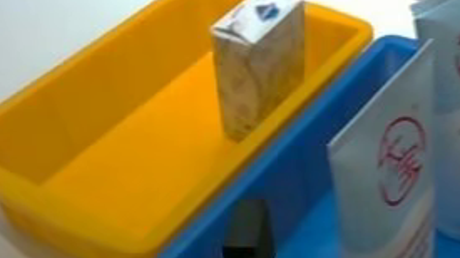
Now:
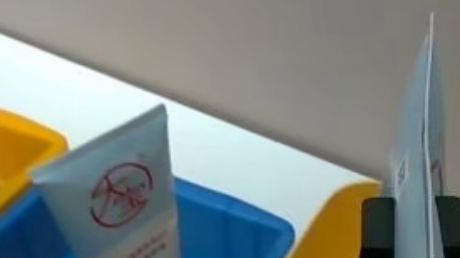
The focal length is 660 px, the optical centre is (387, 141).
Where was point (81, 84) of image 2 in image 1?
out of view
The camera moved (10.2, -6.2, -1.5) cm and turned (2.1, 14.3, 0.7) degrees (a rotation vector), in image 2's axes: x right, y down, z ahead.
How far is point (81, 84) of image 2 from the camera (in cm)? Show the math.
Match in image 1: out of view, so can't triangulate
Estimated depth ≈ 62.2 cm
